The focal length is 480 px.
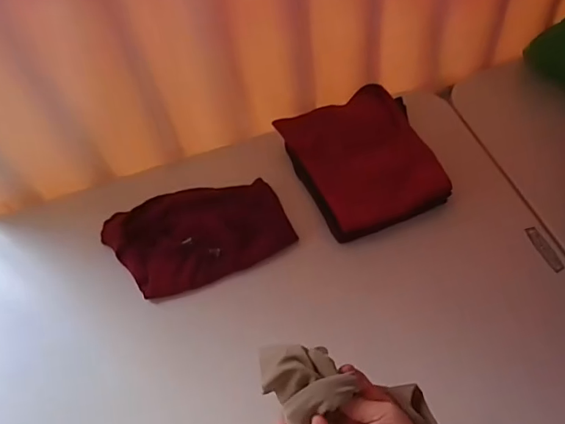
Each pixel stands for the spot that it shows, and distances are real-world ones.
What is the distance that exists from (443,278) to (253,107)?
1.306 ft

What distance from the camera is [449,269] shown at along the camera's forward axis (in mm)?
670

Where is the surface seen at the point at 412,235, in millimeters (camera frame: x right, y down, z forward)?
(194, 37, 698)

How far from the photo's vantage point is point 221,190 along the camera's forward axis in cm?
74.0

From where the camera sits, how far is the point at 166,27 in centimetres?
66.8

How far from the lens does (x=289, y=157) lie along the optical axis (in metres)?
0.780

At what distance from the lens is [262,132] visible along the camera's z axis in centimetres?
82.6

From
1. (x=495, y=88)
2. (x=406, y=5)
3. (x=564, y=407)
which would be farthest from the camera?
(x=495, y=88)

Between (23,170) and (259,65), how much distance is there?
371 mm

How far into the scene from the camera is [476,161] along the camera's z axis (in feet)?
2.434

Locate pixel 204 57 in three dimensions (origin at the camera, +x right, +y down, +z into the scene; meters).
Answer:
(-0.105, -0.209, 0.718)

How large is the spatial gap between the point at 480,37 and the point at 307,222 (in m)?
0.461

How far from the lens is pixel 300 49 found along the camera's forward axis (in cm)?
75.2

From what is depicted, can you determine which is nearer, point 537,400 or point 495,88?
point 537,400

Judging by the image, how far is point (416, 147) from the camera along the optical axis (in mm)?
697

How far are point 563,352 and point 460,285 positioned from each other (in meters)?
0.158

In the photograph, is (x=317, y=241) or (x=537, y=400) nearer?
(x=537, y=400)

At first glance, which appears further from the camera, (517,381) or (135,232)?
(135,232)

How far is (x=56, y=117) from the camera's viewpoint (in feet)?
2.295

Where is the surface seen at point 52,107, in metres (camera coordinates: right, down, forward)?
(-0.296, -0.132, 0.687)

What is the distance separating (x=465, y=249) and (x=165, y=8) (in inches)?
19.87

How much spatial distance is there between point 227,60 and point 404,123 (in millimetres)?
270

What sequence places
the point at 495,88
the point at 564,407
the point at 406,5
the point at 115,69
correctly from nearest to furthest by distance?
the point at 564,407 < the point at 115,69 < the point at 406,5 < the point at 495,88
